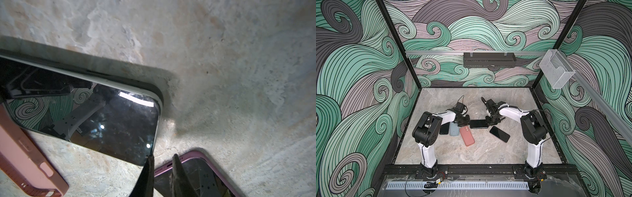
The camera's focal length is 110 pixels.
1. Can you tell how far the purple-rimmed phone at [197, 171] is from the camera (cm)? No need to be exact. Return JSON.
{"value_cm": 11}
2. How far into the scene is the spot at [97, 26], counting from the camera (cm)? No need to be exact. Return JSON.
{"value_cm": 8}
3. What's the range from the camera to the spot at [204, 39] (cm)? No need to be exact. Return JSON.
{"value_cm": 7}
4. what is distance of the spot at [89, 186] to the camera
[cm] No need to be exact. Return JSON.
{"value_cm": 16}
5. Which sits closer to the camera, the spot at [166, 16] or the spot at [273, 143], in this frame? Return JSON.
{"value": "spot at [166, 16]"}
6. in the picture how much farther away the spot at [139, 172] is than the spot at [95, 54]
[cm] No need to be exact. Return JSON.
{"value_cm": 5}
